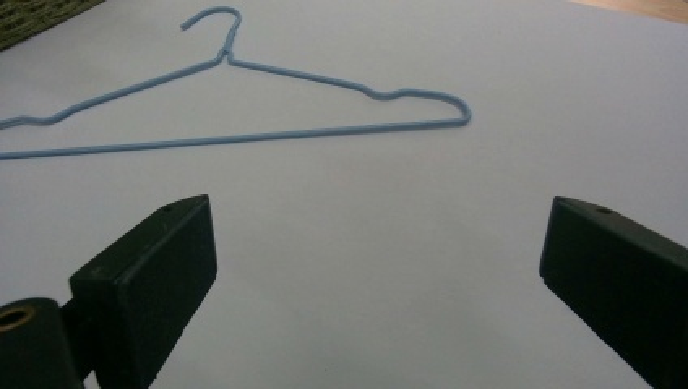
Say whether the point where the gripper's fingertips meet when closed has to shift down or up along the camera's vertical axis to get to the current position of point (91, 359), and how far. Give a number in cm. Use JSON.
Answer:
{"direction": "down", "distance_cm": 2.2}

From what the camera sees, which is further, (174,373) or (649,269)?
(174,373)

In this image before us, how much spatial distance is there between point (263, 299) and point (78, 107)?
241 millimetres

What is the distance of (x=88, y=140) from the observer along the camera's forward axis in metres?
0.274

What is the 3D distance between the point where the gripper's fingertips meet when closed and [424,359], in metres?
0.106

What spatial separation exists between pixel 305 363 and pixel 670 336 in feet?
0.497

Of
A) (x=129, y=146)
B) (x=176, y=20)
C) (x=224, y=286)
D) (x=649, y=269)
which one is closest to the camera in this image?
(x=649, y=269)

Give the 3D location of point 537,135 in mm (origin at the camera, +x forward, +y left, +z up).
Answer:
(263, -146, 44)

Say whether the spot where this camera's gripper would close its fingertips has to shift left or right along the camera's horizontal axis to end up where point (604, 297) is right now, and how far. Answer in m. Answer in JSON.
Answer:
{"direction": "right", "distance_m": 0.048}

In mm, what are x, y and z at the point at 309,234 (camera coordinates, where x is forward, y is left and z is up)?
(221, 21, -25)

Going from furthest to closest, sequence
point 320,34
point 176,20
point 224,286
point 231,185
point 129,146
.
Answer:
point 176,20 > point 320,34 > point 129,146 > point 231,185 > point 224,286

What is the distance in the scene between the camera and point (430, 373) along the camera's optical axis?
17.4 centimetres

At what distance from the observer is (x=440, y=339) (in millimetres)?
183

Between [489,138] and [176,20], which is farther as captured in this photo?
[176,20]

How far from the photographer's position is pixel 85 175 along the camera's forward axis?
0.253 metres

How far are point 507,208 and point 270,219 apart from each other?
15.3 centimetres

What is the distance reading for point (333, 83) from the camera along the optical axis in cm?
30.4

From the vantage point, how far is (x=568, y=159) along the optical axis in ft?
0.818

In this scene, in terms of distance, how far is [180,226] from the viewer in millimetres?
76

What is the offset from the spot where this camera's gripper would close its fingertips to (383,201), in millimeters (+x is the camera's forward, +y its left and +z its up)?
(120, -18, 1)

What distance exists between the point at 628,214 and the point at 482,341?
133 mm

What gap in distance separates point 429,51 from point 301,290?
24.9 cm

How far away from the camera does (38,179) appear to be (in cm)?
25.3

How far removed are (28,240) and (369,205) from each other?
0.219m

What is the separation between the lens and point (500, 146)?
0.845 feet

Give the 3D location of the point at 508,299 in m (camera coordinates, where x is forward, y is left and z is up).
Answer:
(0.194, -0.091, -0.058)

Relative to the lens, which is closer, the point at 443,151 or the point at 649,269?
the point at 649,269
